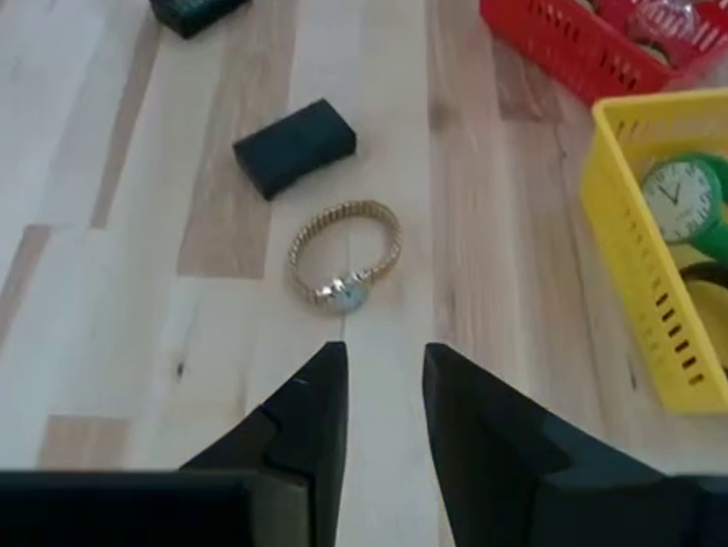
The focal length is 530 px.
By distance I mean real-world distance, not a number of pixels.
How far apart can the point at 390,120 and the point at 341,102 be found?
1.30 inches

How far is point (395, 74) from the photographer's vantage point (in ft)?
1.116

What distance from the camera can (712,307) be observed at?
272 mm

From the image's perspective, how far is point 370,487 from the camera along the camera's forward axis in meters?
0.229

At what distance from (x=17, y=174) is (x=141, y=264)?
0.332 ft

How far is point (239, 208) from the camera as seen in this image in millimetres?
290

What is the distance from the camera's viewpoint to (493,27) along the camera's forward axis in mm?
357

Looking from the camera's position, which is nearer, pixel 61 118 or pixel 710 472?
pixel 710 472

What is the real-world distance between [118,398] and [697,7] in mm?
375

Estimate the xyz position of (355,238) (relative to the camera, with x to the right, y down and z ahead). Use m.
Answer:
(-0.005, -0.019, 0.284)

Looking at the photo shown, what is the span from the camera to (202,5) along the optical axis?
346mm

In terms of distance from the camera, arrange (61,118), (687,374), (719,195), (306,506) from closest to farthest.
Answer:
(306,506) → (687,374) → (719,195) → (61,118)

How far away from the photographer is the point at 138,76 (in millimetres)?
332

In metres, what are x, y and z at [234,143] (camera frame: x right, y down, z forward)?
(-0.072, -0.072, 0.291)

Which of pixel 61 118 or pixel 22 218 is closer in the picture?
pixel 22 218

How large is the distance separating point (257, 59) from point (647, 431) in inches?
11.98

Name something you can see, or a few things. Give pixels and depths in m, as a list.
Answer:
- yellow basket (704, 248): 0.267 m
- dark block (293, 146): 0.290 m

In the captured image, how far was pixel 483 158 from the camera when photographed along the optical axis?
1.023ft
